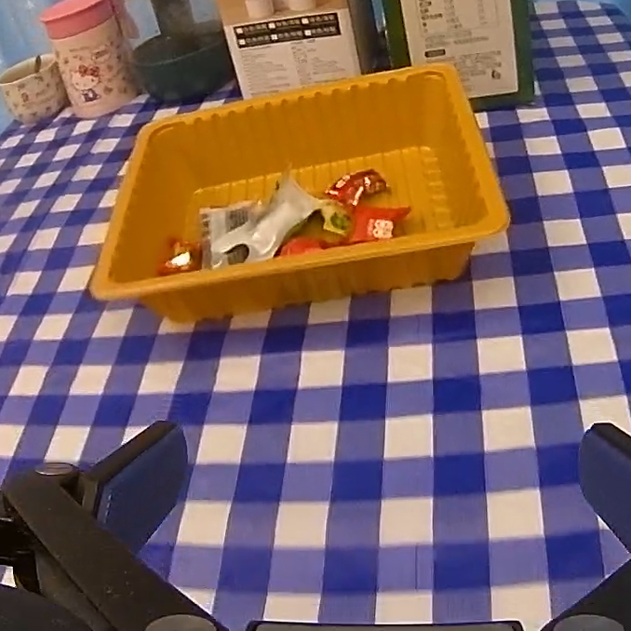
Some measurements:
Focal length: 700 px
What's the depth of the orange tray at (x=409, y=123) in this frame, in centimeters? 57.6 cm
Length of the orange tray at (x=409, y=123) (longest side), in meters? 0.274 m
